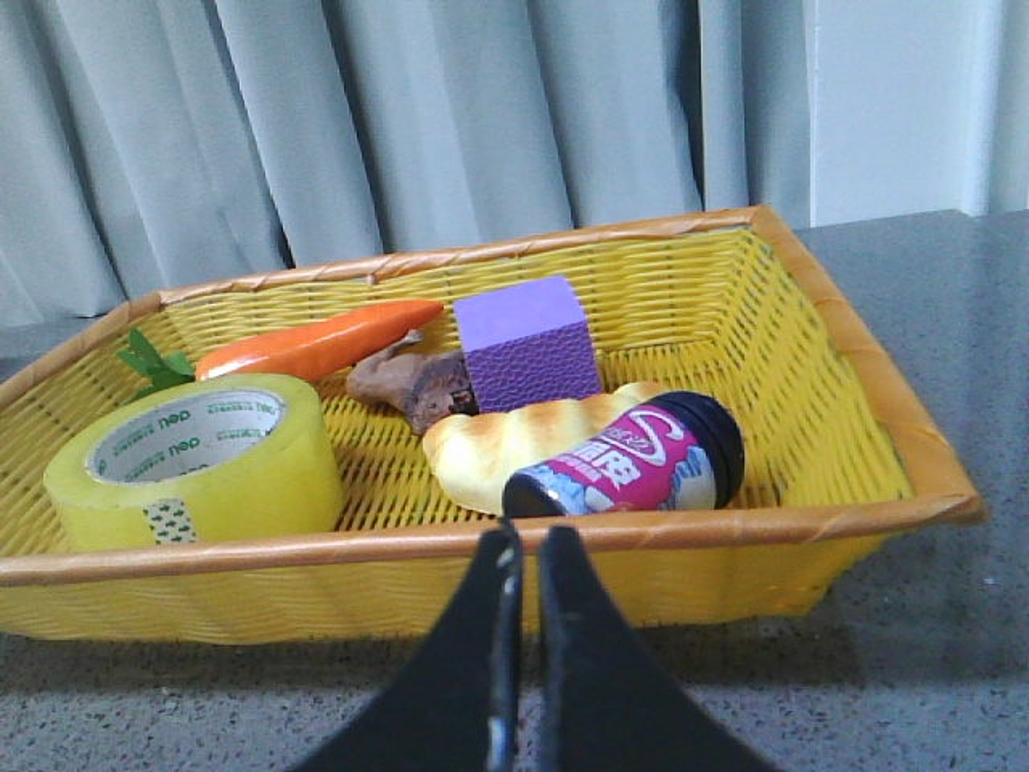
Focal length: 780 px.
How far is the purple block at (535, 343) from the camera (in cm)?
35.6
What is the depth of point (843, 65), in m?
0.585
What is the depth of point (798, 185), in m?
0.643
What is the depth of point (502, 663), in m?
0.078
